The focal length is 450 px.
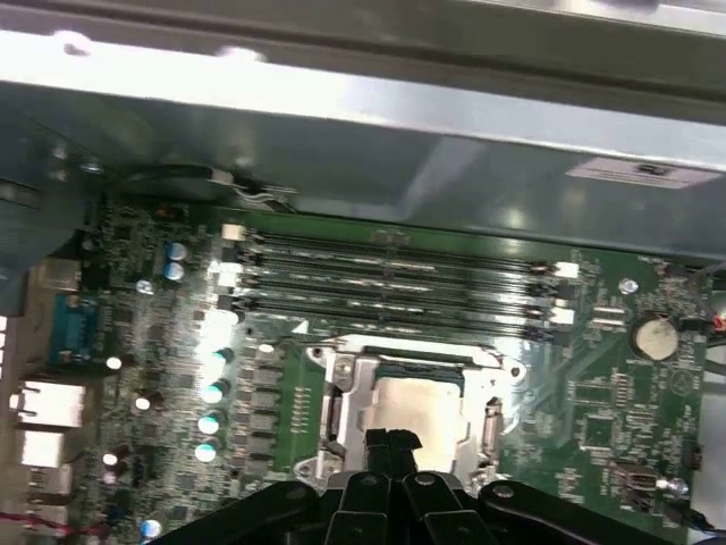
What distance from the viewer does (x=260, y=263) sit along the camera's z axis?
0.674ft

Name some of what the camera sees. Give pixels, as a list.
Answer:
- white label (646, 169)

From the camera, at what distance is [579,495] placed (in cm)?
21.6

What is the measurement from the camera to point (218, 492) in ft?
0.679

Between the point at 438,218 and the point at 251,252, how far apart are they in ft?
0.272

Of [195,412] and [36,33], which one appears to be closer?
[36,33]

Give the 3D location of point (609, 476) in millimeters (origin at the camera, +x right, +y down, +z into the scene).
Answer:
(121, 96, 216)

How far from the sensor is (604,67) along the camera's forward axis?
2.48 inches

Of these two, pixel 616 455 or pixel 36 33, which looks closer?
pixel 36 33

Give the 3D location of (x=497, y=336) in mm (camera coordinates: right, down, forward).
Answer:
(65, 28, 213)

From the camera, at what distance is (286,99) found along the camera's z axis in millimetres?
62

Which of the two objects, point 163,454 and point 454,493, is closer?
point 454,493

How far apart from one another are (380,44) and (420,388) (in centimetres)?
16.7

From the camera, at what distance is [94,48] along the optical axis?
61 mm

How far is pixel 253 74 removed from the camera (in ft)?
0.202

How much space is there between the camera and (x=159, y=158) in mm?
146

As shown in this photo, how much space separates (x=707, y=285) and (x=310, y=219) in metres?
0.197

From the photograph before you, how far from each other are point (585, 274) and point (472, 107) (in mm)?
181
